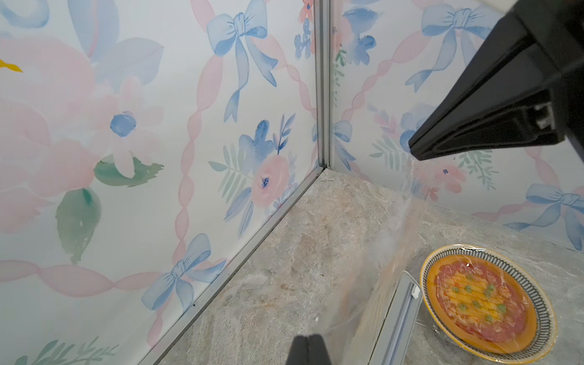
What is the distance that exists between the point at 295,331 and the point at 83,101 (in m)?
0.432

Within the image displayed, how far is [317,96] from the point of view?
75.1 centimetres

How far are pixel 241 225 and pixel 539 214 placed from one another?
680 mm

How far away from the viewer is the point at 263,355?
1.464 ft

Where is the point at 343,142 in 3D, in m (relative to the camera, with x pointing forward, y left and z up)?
(0.810, -0.155, 0.110)

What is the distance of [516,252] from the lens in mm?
540

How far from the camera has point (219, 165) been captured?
51.9 cm

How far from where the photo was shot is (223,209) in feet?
1.821

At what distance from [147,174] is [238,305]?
27.3cm

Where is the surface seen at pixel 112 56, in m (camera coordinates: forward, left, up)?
(0.336, 0.207, 0.137)

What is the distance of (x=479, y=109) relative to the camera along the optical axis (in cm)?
14.1

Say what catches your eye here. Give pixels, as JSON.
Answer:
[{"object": "plastic wrap", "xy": [384, 246]}]

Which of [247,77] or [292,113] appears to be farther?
[292,113]

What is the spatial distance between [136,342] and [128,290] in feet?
0.338

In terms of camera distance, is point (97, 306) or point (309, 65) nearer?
point (97, 306)

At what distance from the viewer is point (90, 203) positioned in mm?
355

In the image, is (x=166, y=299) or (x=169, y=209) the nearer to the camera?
(x=169, y=209)

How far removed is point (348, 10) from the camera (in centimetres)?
61.7
